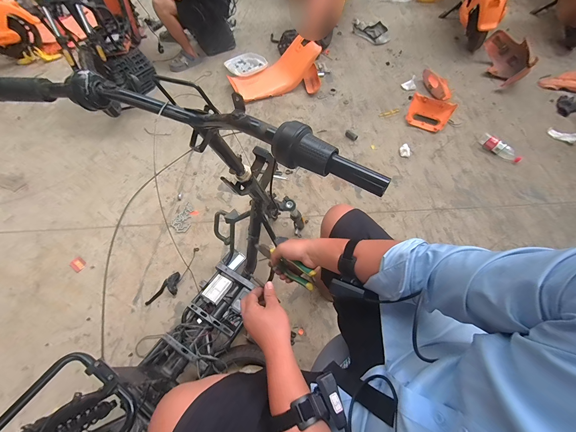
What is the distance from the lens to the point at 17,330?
3.261ft

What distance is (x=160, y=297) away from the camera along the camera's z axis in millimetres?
1045

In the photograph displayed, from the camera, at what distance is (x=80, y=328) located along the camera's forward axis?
38.99 inches

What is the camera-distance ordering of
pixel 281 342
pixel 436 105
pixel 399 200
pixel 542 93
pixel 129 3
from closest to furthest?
pixel 281 342 → pixel 399 200 → pixel 436 105 → pixel 542 93 → pixel 129 3

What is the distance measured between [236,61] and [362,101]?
99.1cm

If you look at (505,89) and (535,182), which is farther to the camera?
(505,89)

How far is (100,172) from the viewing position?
1.42 metres

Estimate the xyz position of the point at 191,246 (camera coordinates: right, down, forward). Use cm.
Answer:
(-44.8, 14.3, 116.5)

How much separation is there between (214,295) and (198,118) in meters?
0.71

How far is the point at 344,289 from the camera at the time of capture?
491 mm

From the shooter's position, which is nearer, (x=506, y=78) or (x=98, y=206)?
(x=98, y=206)

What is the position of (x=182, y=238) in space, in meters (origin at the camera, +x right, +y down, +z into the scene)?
(-0.501, 0.106, 1.189)

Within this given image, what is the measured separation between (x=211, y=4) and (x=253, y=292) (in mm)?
2068

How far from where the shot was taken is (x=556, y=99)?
64.02 inches

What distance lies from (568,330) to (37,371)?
1.44m

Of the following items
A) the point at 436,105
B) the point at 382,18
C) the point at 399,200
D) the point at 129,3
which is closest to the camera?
the point at 399,200

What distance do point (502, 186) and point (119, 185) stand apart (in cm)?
202.6

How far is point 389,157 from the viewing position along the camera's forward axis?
1.42m

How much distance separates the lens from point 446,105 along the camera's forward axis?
1.47m

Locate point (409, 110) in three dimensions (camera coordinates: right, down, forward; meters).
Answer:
(0.763, -0.660, 1.579)

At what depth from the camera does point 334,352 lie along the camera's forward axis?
60.8cm

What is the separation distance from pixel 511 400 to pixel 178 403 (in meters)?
0.47

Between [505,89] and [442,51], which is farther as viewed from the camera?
[442,51]
